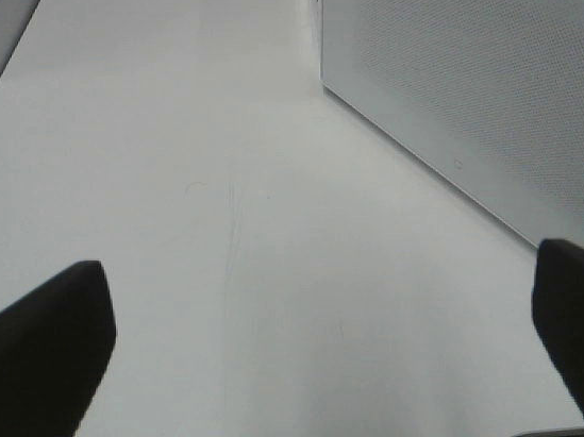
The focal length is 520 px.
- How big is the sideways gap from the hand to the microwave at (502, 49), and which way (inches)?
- Approximately 4.8 in to the right.
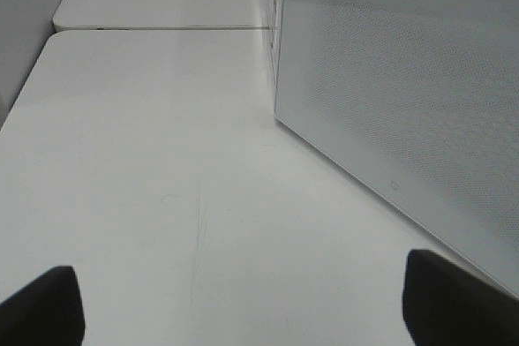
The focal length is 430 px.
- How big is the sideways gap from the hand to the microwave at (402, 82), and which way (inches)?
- Approximately 5.5 in to the right.
